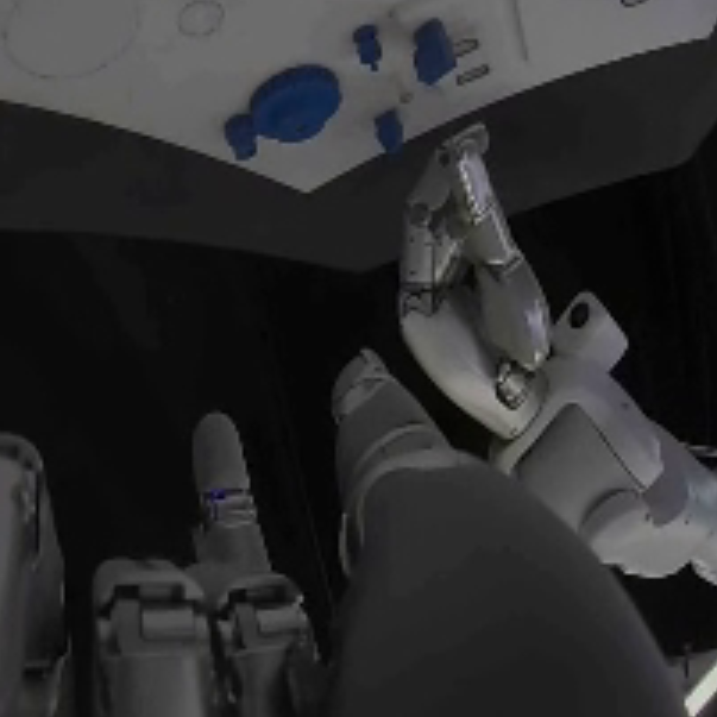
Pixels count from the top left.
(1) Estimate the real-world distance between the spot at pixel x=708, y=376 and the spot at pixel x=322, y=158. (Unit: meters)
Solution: 1.432 m
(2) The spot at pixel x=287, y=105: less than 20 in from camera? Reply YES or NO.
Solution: YES
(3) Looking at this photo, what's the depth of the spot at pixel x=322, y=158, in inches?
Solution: 16.6 in
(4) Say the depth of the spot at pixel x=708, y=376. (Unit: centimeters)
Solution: 129.8 cm
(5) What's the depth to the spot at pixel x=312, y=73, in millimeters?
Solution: 290 mm
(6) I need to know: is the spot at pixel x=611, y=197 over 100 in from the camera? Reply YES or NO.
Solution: NO
